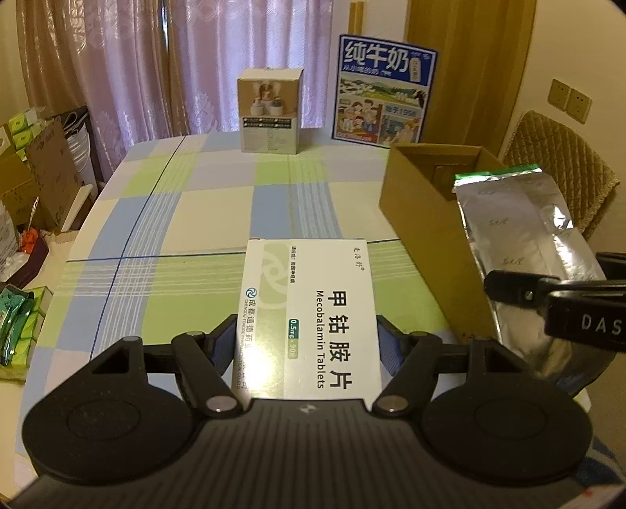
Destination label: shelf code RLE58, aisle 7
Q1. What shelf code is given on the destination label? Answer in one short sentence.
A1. The shelf code is RLE58.

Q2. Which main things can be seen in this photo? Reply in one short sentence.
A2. A black gripper, a white and green medicine box, an open brown box, a silver pouch, a blue milk package, a small brown carton, a checked tablecloth and curtains are in view.

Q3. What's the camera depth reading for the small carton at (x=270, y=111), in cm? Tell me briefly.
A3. The small carton at (x=270, y=111) sits 57.5 cm from the camera.

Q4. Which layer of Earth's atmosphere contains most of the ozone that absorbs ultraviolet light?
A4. The stratosphere

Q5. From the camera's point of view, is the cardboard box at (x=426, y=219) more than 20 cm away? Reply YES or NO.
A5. YES

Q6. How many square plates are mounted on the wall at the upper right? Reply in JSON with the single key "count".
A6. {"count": 2}

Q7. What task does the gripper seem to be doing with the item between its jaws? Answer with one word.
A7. Grasping

